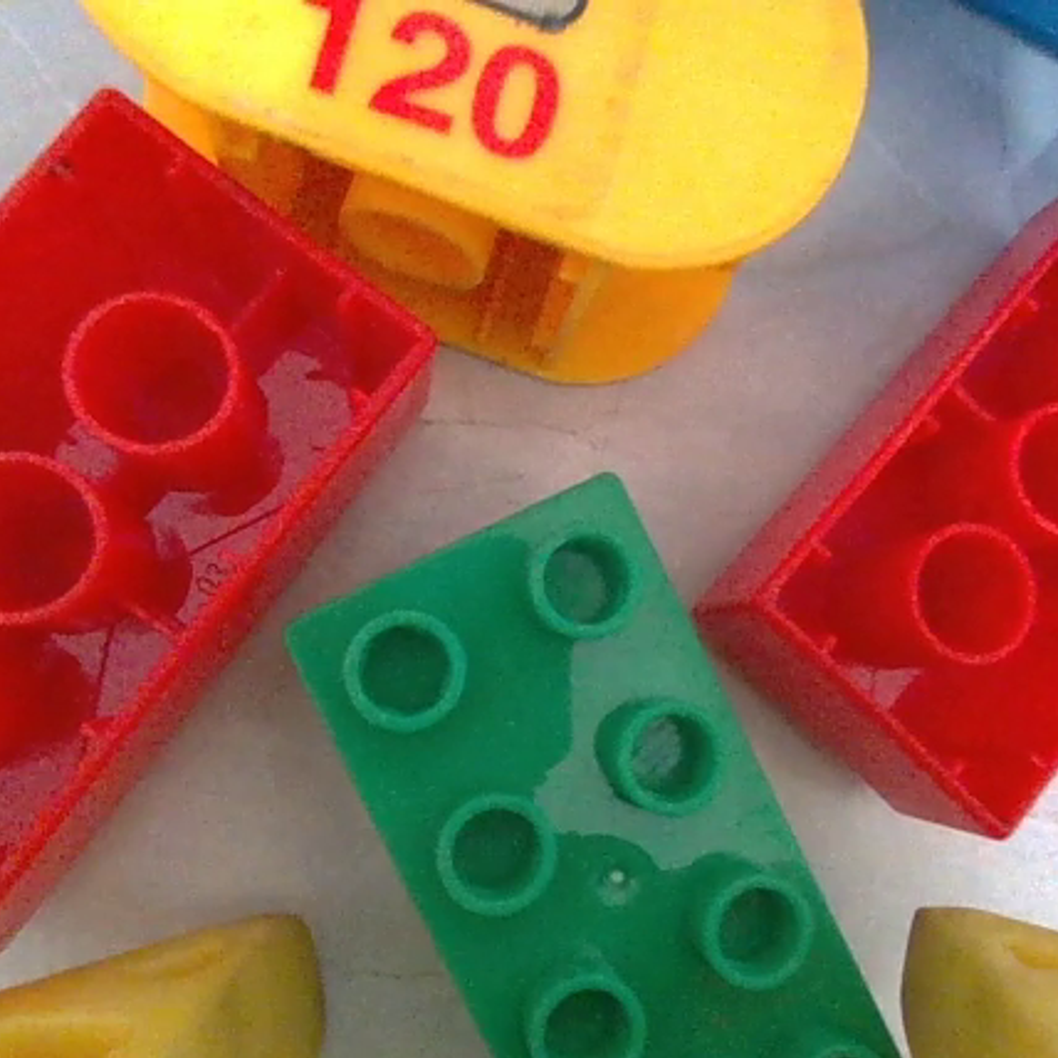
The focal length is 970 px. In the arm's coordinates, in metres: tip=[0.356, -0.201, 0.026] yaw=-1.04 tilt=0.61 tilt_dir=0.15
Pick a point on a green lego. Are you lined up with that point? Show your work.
Green lego: pixel (567, 792)
Spot straight below the gripper: (607, 963)
Offset right in the image ≈ -0.007 m
Offset up in the image ≈ 0.017 m
Image right, in the arm's axes = (cos(yaw), sin(yaw)) = (cos(-1.04), sin(-1.04)) = (0.506, -0.862)
Image up, in the arm's axes = (-sin(yaw), cos(yaw)) = (0.862, 0.506)
Move = offset right * image right + offset up * image up = -0.007 * (0.506, -0.862) + 0.017 * (0.862, 0.506) = (0.011, 0.015) m
New position = tip + move = (0.356, -0.201) + (0.011, 0.015) = (0.367, -0.186) m
Distance to move = sqrt(0.011^2 + 0.015^2) = 0.019 m
Lined up (within 0.02 m)? 0.019 < 0.02, so yes
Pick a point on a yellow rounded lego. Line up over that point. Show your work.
Yellow rounded lego: pixel (554, 174)
Spot straight below the gripper: (607, 963)
Offset right in the image ≈ -0.010 m
Offset up in the image ≈ 0.064 m
Image right, in the arm's axes = (cos(yaw), sin(yaw)) = (cos(-1.04), sin(-1.04)) = (0.506, -0.862)
Image up, in the arm's axes = (-sin(yaw), cos(yaw)) = (0.862, 0.506)
Move = offset right * image right + offset up * image up = -0.010 * (0.506, -0.862) + 0.064 * (0.862, 0.506) = (0.050, 0.041) m
New position = tip + move = (0.356, -0.201) + (0.050, 0.041) = (0.406, -0.160) m
Distance to move = sqrt(0.050^2 + 0.041^2) = 0.065 m
Lined up already (within 0.02 m)? 0.065 >= 0.02, so no
